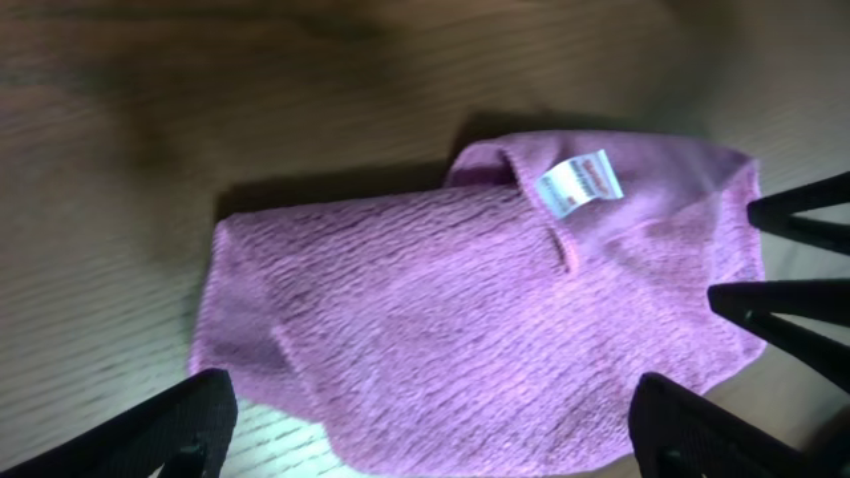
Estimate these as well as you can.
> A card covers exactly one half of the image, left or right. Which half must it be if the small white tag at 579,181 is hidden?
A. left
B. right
B. right
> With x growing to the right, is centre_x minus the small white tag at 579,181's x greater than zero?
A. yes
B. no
B. no
